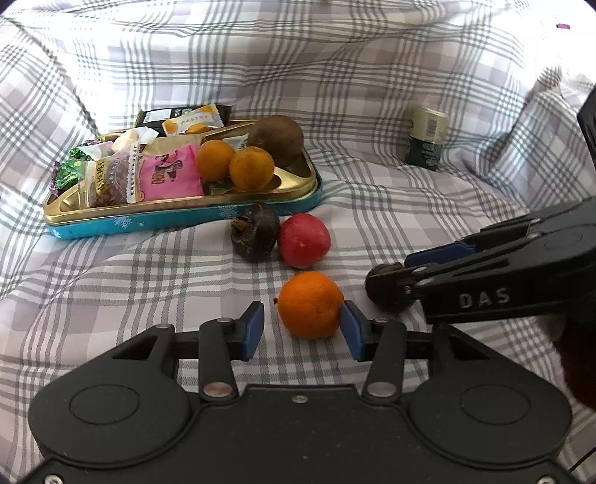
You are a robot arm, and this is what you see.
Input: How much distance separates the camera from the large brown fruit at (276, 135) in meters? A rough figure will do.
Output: The camera is 0.27 metres from the large brown fruit at (276, 135).
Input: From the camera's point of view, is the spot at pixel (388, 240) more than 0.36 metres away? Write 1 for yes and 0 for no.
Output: 0
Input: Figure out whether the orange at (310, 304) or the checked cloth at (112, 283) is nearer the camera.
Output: The closer one is the orange.
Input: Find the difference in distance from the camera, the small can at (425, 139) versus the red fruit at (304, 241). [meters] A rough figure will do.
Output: I'd say 0.15 metres.
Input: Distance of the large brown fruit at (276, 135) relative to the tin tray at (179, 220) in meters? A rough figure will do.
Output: 0.13 metres
